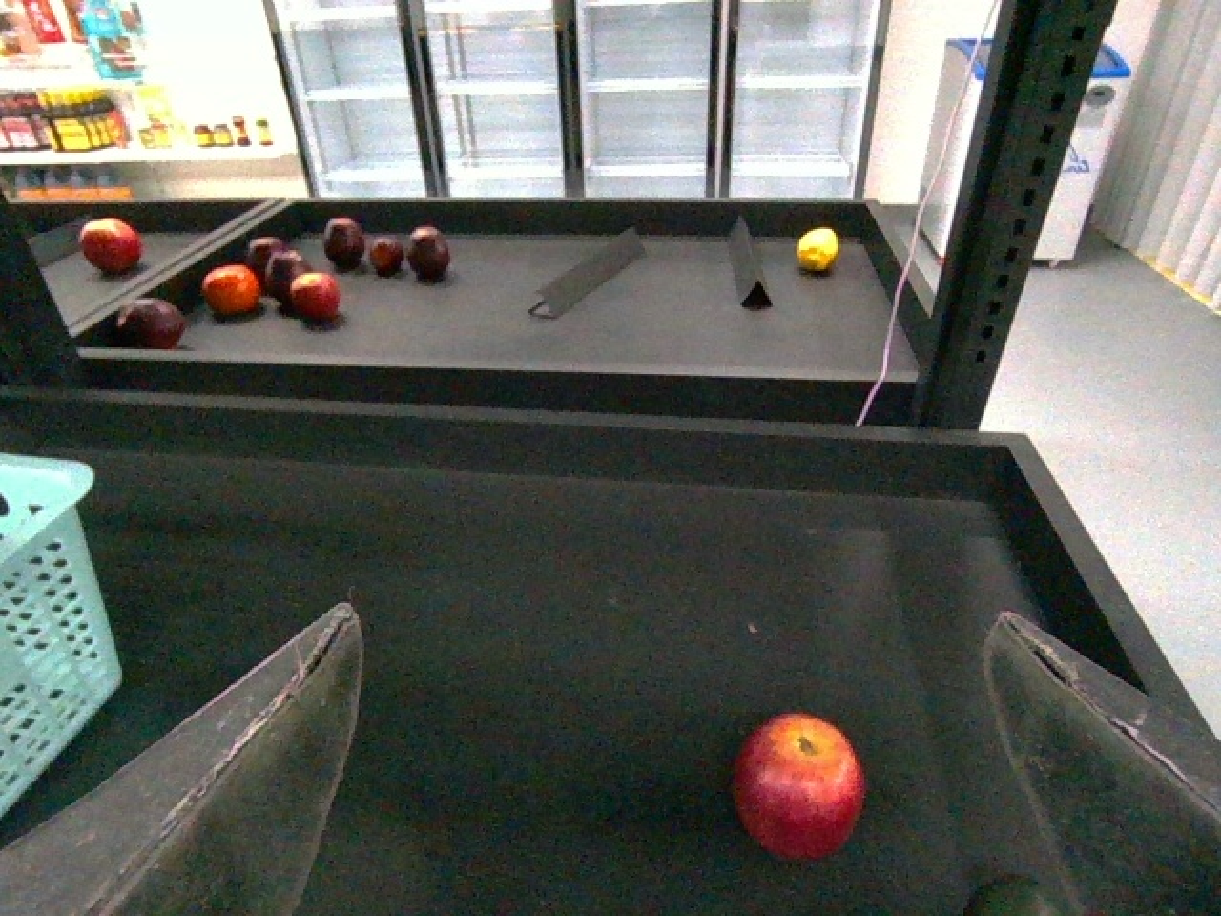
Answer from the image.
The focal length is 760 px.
(1) Suppose a person claims the yellow fruit near <821, 243> is closer to the lens than the apple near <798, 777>. Is that person right or wrong?
(A) wrong (B) right
Solution: A
(2) Drag the yellow fruit near <821, 243> horizontally toward the nearest side edge of the frame. Which of its sides is at the front, left or right?
(A) right (B) left
Solution: A
(3) Which side edge of the image, left or right, would the apple reach if pushed sideways along the longest route out?
(A) left (B) right
Solution: A
(4) Moving the apple which way, right or left, would make it more off-centre in the picture?
(A) left (B) right
Solution: B
(5) Would the apple take up more of the picture if it were relocated to the yellow fruit near <821, 243>'s position?
(A) yes (B) no
Solution: B
